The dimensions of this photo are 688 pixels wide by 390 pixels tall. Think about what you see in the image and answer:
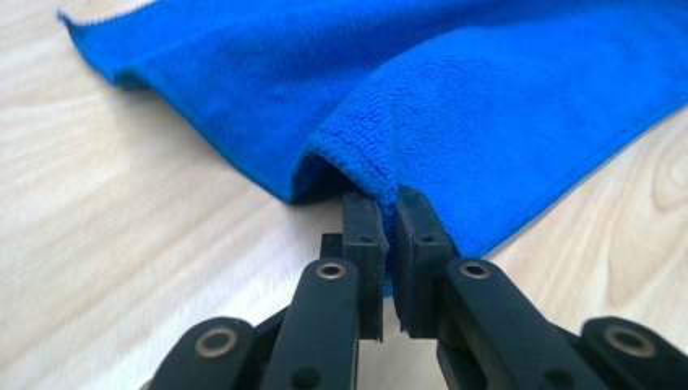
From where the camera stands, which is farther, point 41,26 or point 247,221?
point 41,26

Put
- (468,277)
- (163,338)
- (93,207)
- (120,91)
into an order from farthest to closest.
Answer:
(120,91) > (93,207) > (163,338) > (468,277)

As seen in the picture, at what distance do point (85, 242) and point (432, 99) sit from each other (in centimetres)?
14.0

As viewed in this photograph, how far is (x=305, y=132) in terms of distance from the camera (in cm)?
14.7

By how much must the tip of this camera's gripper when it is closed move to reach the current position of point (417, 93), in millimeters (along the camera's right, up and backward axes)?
(17, 44, -14)

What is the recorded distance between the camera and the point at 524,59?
169mm

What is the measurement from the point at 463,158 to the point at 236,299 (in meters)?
0.10

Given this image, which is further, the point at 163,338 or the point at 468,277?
the point at 163,338

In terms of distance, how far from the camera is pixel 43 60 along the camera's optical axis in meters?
0.17

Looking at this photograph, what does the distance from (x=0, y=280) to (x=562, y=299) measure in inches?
8.00

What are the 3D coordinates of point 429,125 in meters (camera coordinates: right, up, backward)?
(0.031, 0.025, -0.129)

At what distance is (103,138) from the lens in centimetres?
15.2

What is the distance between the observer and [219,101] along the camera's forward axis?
0.458ft

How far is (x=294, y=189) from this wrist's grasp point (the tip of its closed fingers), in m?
0.04

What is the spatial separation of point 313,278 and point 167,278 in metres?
0.08

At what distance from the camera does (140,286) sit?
0.12 metres

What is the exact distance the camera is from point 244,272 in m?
0.13

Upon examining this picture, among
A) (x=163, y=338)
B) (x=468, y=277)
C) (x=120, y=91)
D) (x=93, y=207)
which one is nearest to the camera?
(x=468, y=277)

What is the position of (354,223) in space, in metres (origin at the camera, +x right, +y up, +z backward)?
(0.002, -0.007, -0.088)

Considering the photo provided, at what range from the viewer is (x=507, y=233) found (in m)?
0.13

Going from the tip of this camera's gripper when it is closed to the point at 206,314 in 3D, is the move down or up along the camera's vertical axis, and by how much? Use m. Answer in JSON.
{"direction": "down", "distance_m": 0.034}

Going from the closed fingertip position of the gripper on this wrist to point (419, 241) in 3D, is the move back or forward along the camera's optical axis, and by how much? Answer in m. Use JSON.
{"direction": "back", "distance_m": 0.036}

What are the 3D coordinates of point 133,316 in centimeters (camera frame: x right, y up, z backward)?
(-7.2, -4.1, -11.9)

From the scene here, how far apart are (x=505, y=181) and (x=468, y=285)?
0.08 m

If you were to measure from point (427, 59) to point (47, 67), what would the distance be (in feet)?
0.59

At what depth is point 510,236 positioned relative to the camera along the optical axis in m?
0.14

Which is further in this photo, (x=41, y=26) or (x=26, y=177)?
(x=41, y=26)
